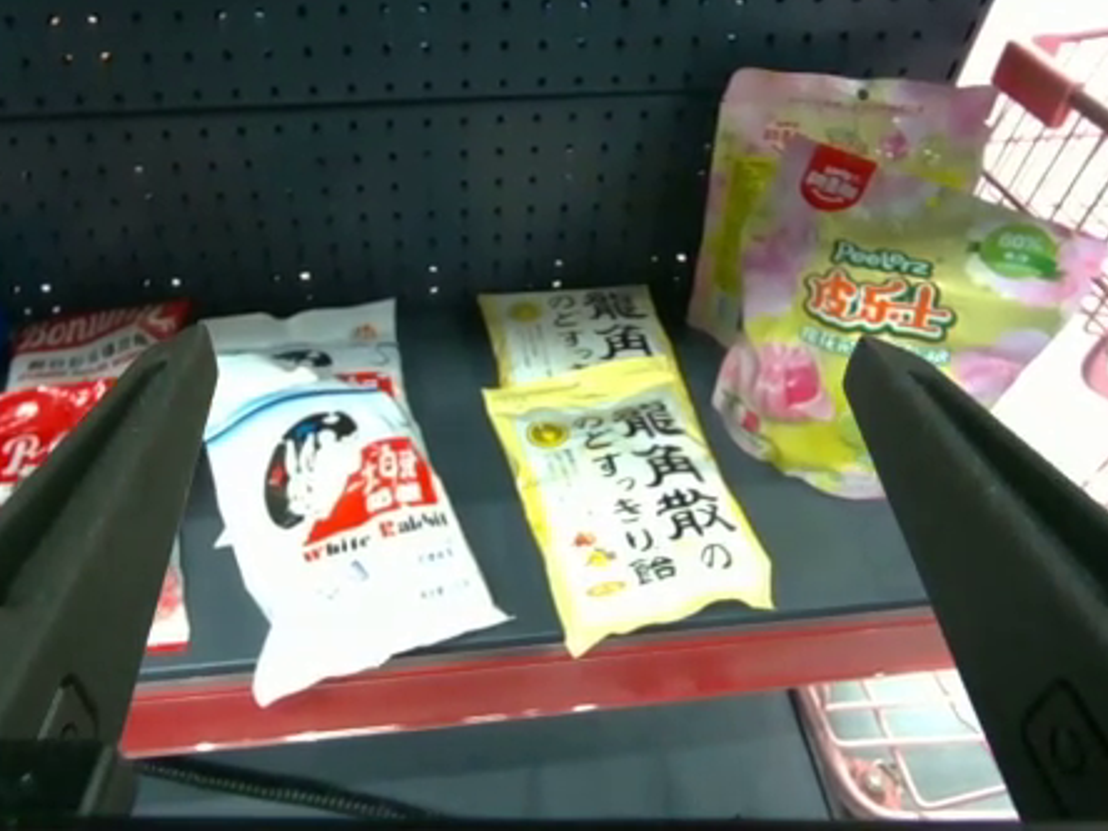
Operator: For a two-finger grasp, how wide is the snack bags?
A) 12.9 in B) 4.2 in C) 7.3 in D) 2.4 in
Robot: B)
Operator: Please report the distance between the lens and the snack bags.
A) 49.2 in B) 16.9 in C) 9.9 in D) 28.8 in
Robot: B)
